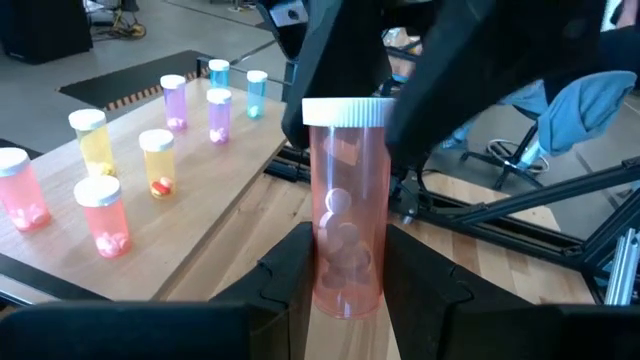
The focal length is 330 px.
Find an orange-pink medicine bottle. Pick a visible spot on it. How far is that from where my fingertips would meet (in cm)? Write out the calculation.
Where the fingertips would meet: pixel (352, 239), depth ≈ 11.0 cm
Orange-pink medicine bottle: pixel (343, 120), depth ≈ 8.4 cm
Forward = object depth − fingertip depth = 8.4 − 11.0 = -2.6 cm
Right of the fingertips ≈ -0.5 cm
Down from the fingertips ≈ -3.5 cm
Distance = √(forward² + right² + down²) = √((-2.6)² + (-0.5)² + (-3.5)²) = 4.4 cm
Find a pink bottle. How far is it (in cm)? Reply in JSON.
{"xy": [96, 190], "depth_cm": 21.9}
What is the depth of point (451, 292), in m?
0.063
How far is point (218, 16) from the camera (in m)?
4.476
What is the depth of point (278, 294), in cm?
6.1
